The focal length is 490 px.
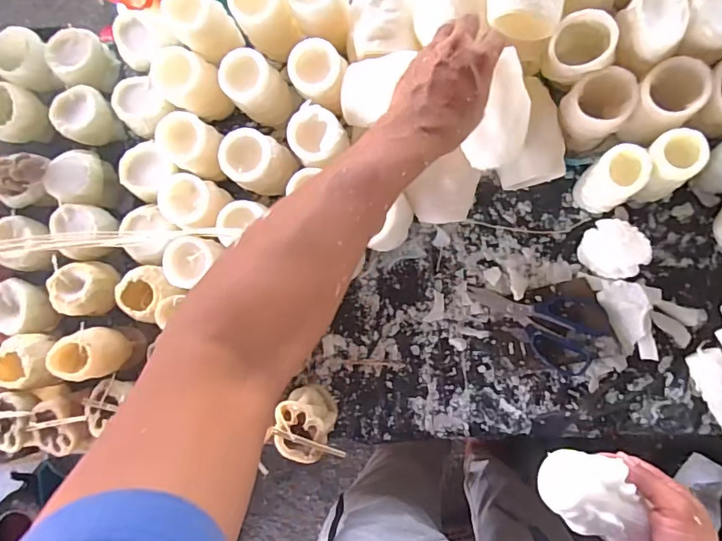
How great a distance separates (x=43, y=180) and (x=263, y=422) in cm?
52.8

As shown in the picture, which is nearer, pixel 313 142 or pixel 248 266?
pixel 248 266

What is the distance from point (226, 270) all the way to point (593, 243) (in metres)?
0.410

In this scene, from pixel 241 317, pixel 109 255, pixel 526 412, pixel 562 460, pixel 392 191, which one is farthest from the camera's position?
pixel 109 255

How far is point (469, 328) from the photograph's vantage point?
1.994 feet

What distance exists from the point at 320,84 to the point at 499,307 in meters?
0.335

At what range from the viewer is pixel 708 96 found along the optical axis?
49.3 centimetres

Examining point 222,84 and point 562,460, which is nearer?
point 562,460

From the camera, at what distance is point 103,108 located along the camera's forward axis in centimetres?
65.2

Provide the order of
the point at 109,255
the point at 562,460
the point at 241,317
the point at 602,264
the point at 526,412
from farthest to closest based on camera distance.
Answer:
the point at 109,255 > the point at 526,412 > the point at 602,264 > the point at 562,460 > the point at 241,317

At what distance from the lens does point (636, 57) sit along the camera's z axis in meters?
0.509

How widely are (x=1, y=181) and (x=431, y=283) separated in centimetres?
55.5

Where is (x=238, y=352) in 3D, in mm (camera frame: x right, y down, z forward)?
(-70, 47, 284)

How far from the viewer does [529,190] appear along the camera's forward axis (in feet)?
2.007

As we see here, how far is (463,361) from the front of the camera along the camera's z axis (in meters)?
0.605

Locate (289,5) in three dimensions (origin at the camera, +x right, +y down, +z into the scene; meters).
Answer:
(-0.081, -0.303, 0.566)

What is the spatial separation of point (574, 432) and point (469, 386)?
132mm

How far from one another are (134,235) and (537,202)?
50.3 cm

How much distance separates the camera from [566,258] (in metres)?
0.591

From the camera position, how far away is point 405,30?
55.0cm

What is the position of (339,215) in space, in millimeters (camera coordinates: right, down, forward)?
(-15, -39, 350)

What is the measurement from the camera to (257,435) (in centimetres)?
27.7

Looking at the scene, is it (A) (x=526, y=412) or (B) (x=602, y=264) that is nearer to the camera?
(B) (x=602, y=264)
